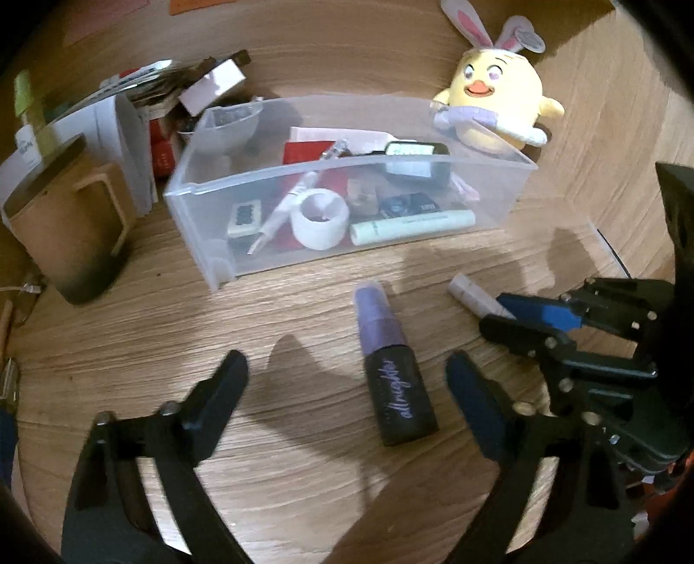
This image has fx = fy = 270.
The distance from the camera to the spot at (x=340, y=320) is 15.5 centimeters.
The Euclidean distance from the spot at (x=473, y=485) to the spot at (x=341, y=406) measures 8.4 centimeters.
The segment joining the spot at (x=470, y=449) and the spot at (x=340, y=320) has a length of 10.6 centimeters.
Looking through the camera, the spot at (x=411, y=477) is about 10.0 centimeters away.
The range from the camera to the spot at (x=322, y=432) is 11.4 centimeters.
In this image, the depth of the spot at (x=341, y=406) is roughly 12.3 centimeters.
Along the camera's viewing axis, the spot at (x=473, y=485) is 9.5 centimeters out.
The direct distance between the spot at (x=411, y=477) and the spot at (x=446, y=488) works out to 2.0 centimeters.
